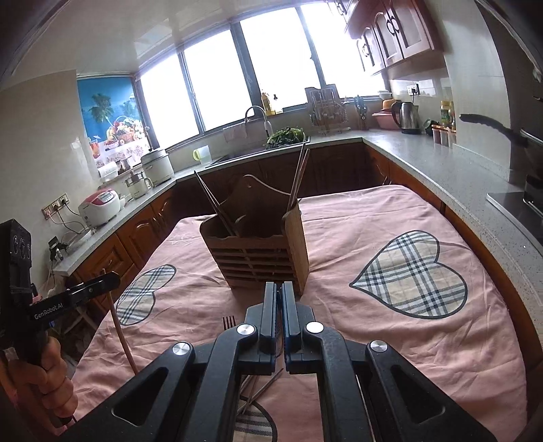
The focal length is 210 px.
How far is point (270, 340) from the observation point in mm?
76

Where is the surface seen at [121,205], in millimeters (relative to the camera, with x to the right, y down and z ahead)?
(-1147, -204, 1236)

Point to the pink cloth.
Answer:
[390,340]

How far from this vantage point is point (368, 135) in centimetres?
116.8

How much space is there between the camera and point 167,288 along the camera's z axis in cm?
41.3

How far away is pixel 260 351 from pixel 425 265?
1.085ft

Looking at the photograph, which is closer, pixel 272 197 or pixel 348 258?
pixel 272 197

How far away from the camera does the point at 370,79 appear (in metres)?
1.44

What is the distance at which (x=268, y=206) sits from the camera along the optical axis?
32.4cm

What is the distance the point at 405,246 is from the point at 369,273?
9.9cm

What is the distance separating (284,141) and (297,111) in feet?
1.42

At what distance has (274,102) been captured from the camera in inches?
64.42

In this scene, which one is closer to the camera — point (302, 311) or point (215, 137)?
point (302, 311)

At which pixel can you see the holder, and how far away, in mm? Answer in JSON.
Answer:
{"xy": [261, 255], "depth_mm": 304}

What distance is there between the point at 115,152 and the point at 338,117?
212.3 centimetres

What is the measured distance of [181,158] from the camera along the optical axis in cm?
201.0

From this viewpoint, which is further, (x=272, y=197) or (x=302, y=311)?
(x=272, y=197)

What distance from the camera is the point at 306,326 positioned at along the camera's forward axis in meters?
0.08

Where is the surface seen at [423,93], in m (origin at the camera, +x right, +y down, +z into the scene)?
(1.034, -0.976, 0.934)
